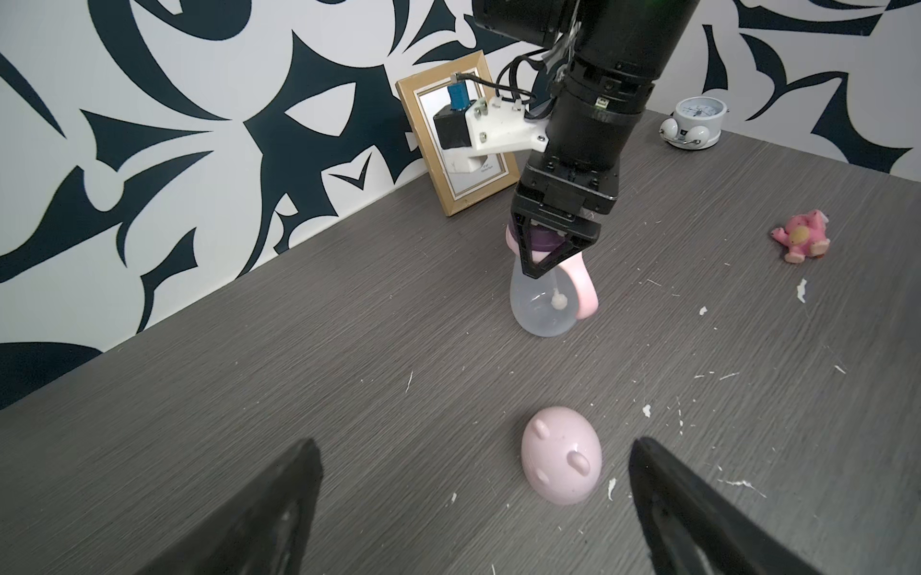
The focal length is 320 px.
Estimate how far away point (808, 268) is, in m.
0.376
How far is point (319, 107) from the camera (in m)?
0.502
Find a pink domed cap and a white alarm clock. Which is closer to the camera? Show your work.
Pink domed cap: pixel (560, 453), depth ≈ 24.5 cm
White alarm clock: pixel (694, 122), depth ≈ 53.9 cm
Depths: 24.5 < 53.9
Answer: pink domed cap
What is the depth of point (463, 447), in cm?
30.5
